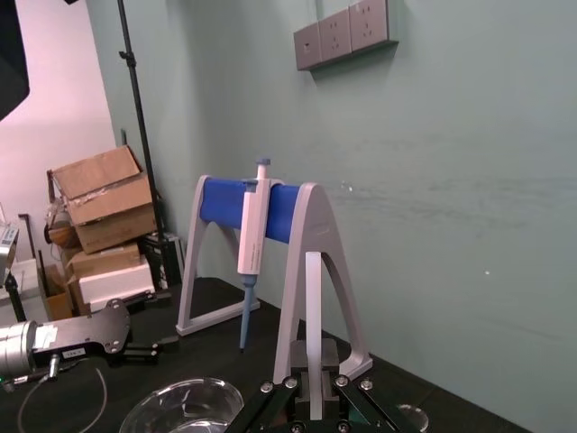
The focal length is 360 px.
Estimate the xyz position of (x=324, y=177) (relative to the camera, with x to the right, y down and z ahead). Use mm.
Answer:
(82, -115, 905)

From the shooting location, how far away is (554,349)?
1.896 ft

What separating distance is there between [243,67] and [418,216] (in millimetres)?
701

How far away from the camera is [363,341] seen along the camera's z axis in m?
0.495

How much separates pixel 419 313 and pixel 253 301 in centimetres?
36.0

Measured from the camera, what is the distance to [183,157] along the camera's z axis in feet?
5.061

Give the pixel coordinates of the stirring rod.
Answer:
(313, 316)

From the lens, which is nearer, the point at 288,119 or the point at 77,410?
the point at 77,410

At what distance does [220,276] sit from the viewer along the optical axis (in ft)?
5.060

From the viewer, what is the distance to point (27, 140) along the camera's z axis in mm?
2108

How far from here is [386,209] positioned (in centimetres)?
77.9

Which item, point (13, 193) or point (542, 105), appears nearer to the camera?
point (542, 105)

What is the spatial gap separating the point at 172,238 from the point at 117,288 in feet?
1.111

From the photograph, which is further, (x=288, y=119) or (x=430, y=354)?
(x=288, y=119)

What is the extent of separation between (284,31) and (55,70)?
75.94 inches

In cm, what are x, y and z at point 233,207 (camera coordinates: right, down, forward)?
(-8.9, -2.2, 53.5)

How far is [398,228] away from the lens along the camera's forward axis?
0.766 metres

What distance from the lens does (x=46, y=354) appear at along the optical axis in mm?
379
